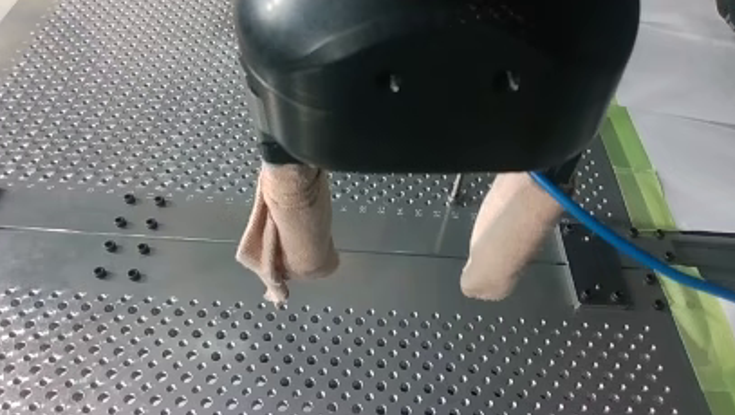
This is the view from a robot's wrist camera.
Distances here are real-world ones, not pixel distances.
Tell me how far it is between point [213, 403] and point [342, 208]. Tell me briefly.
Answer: 9.1 inches or so.
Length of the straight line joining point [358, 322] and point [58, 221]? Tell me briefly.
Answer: Just about 12.2 inches.
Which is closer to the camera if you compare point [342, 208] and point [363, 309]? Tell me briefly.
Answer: Closer: point [363, 309]
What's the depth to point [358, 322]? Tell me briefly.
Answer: Estimated at 19.5 inches.
